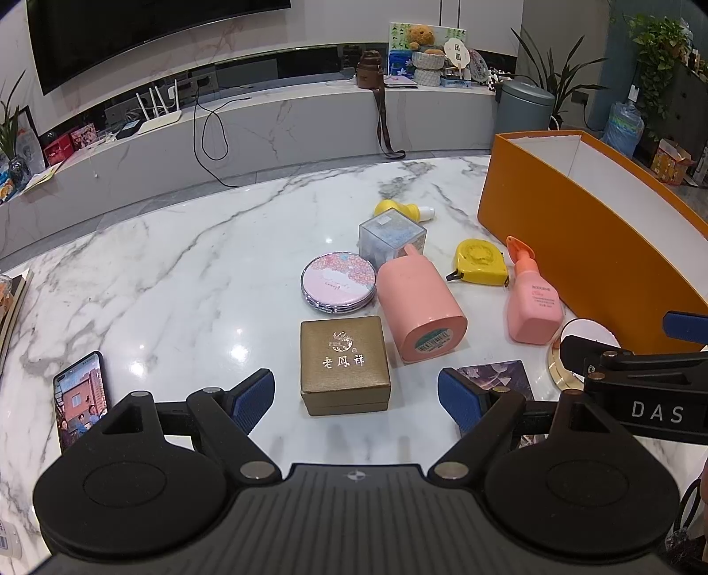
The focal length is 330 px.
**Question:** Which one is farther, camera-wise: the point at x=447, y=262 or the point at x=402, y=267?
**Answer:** point at x=447, y=262

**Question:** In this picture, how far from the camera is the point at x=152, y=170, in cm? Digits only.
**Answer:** 111.6

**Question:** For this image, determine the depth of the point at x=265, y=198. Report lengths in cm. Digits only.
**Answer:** 41.6

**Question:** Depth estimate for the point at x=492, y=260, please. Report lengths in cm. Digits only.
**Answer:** 30.3

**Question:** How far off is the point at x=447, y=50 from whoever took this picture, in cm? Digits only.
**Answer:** 114.5

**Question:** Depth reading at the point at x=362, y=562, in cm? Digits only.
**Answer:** 3.8

